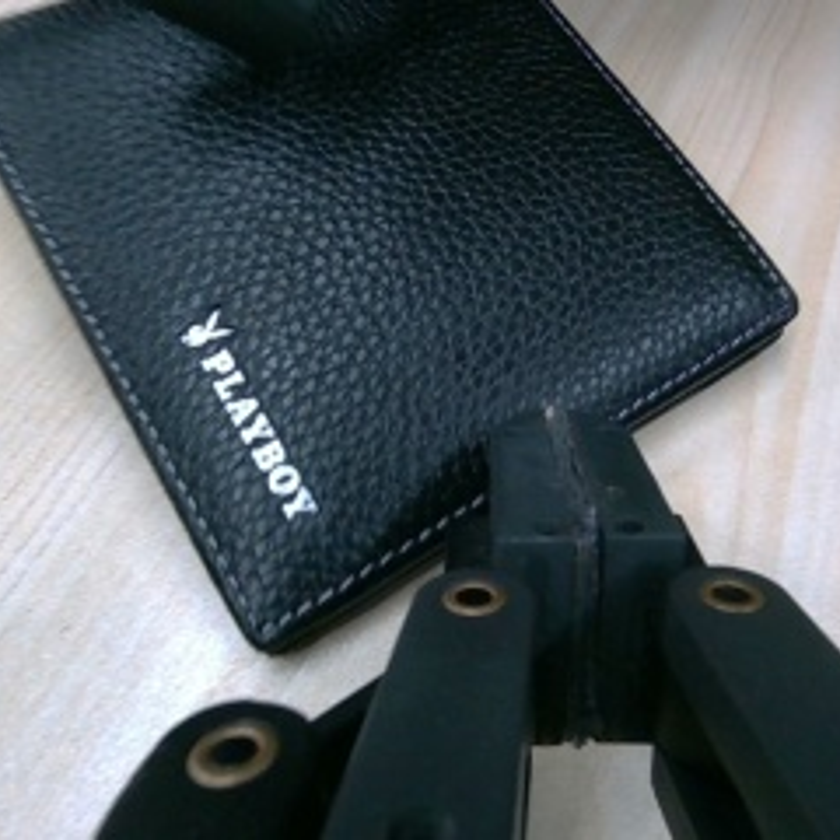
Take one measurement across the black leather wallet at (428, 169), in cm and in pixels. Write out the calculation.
Real span: about 10.8 cm
Edges: (98, 353), (608, 70)
Apparent span = sqrt((608 - 98)^2 + (353 - 70)^2) = 583 px
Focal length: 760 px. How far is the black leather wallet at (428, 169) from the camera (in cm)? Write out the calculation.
Depth = focal length * real span / apparent span = 760 * 10.8 / 583 = 14.1 cm
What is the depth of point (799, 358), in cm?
13.9
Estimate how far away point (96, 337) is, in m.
0.119
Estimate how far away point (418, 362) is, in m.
0.120
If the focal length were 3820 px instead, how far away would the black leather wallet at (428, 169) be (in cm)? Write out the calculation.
Depth = focal length * real span / apparent span = 3820 * 10.8 / 583 = 70.8 cm
